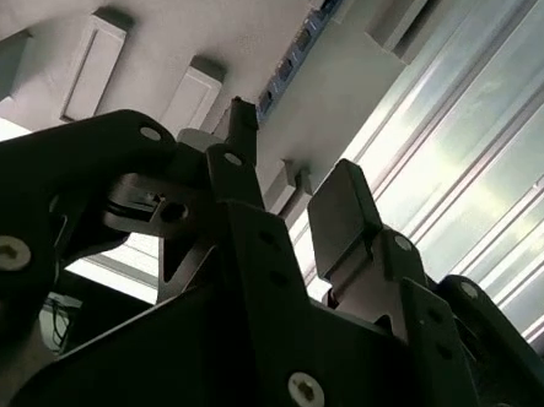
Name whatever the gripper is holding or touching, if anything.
Nothing that can be seen
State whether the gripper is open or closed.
The gripper is open, with a gap between its two fingers.
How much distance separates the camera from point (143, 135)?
It's 107 mm away.
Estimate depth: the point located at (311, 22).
Estimated at 205 mm.
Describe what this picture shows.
A black mechanical gripper with visible screws and linkages is seen close up, in front of a grey surface with raised rectangular shapes and a bright, ribbed, silvery area on the right.
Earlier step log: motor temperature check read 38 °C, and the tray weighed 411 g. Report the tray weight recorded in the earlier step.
The tray weighed 411 g.
